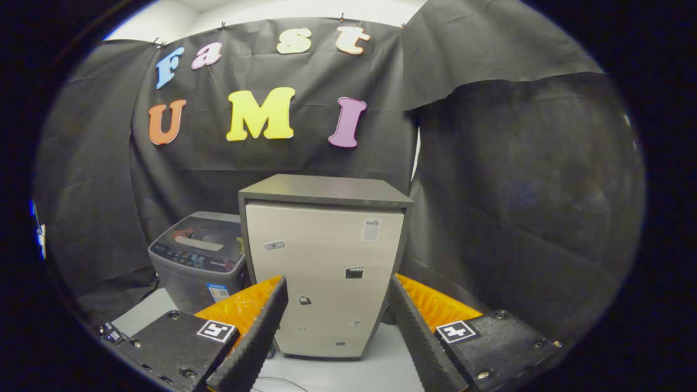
Using depth, how far is the spot at <515, 232> from the tall silver cabinet at <326, 267>? Measure in inches. Tell me briefly. Don't guess: give 'unknown' if it isn't shown.
23.1 inches
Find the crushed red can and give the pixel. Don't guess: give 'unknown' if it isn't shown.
unknown
